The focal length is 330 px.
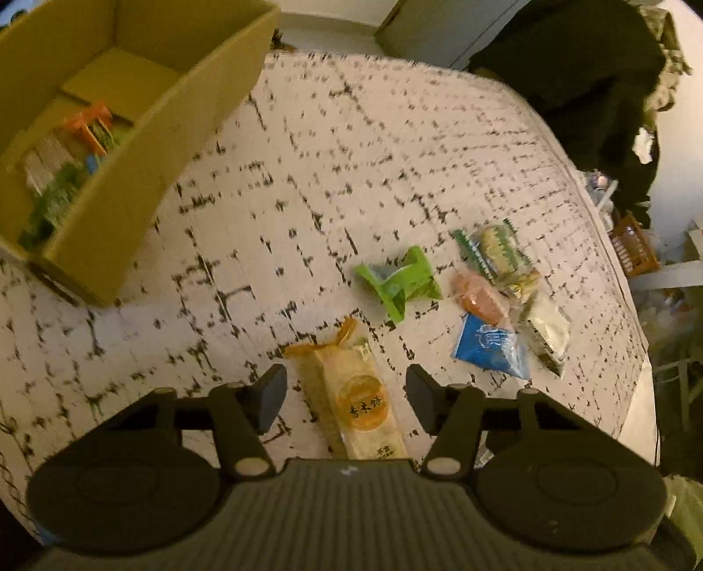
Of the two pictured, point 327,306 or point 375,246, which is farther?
point 375,246

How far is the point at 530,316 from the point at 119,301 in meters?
0.314

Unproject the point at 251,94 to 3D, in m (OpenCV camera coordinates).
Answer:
(-0.081, -0.166, 0.228)

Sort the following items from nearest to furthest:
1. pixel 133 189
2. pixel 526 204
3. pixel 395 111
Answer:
pixel 133 189, pixel 395 111, pixel 526 204

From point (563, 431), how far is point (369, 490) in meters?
0.050

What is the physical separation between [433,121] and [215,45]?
243mm

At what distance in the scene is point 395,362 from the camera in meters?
0.209

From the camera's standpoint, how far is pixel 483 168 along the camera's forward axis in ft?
1.074

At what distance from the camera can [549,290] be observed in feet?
1.044

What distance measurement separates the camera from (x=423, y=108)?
1.046 feet

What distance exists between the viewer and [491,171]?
0.334 metres

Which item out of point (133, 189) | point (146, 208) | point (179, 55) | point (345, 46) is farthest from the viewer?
point (345, 46)

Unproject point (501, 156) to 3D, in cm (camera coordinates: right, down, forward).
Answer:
(19.1, -17.2, 35.4)

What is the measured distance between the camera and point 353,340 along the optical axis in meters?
0.183

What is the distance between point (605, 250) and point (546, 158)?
19.6 cm

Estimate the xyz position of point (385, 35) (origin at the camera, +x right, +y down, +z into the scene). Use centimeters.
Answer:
(17.1, -120.0, 117.1)

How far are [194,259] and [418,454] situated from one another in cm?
18.5

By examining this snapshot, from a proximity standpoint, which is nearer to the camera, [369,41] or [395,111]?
[395,111]

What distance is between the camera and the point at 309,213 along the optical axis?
0.217 meters

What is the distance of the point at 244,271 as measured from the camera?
0.187m

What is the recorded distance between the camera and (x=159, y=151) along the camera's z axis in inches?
4.81

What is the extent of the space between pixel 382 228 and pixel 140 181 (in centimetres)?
17.0

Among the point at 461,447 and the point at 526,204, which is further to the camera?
the point at 526,204
